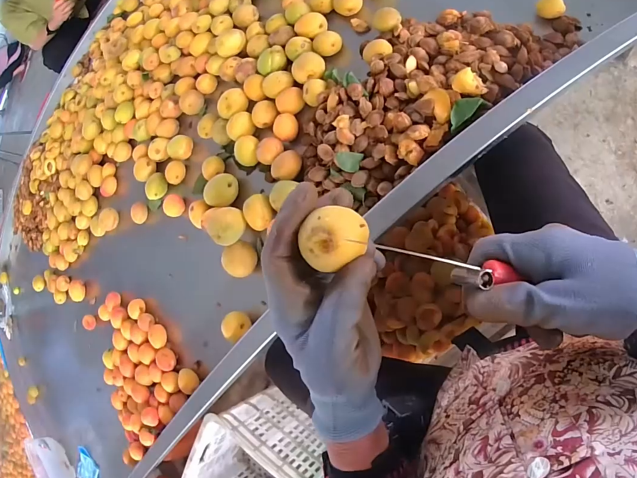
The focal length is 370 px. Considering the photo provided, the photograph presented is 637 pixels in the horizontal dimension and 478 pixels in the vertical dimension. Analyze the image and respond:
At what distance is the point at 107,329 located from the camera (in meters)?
0.692

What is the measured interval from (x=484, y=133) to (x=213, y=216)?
0.332 metres

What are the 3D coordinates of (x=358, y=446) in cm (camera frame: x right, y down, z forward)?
(2.4, 15.1, 24.2)

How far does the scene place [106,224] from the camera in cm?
63.4

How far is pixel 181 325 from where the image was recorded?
57.0 centimetres

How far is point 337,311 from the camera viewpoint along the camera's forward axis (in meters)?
0.209

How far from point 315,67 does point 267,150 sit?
0.120 m

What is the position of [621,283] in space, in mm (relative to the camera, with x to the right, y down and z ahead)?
(144, 16, 135)

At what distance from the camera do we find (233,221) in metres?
0.439

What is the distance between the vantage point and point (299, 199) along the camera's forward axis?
22.7 centimetres

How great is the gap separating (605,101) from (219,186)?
0.797 metres

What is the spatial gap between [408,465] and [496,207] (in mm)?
290

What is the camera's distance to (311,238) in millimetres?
216

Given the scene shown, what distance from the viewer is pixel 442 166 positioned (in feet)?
1.097

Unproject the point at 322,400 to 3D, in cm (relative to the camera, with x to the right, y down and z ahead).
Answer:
(-0.1, 10.5, 22.9)

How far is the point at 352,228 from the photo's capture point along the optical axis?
0.700ft
